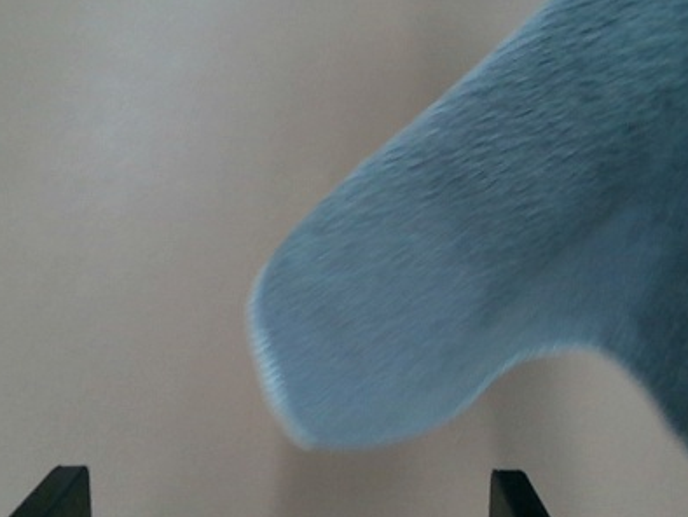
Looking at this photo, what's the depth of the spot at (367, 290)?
Close to 21.6 cm.
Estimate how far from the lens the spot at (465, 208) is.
20.6 cm from the camera.
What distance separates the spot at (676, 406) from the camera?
Maybe 22.3 cm.
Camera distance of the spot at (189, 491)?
That's 37.8 cm.
